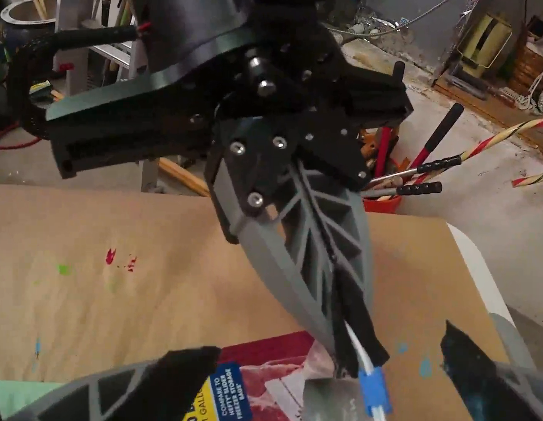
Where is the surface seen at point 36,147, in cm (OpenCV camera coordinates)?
(-92.0, -25.6, 149.1)

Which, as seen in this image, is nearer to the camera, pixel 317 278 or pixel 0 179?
pixel 317 278

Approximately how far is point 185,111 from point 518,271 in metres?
1.430

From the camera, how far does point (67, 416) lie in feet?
0.228

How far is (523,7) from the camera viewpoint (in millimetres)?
1316

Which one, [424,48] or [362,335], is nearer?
[362,335]

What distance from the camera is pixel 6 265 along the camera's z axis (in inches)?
9.72

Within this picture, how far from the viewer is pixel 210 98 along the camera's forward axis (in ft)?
0.494

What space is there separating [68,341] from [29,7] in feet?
6.590

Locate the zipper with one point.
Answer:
[374,391]

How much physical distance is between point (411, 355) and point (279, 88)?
0.214 metres

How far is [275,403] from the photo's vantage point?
0.219 meters

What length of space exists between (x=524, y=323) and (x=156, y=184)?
1.484 m

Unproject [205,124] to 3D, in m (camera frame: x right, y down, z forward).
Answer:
(-0.027, -0.036, 0.160)

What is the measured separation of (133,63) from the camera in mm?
1051

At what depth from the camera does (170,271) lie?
27.0cm

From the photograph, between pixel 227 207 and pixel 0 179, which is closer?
pixel 227 207

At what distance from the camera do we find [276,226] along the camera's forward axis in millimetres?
146
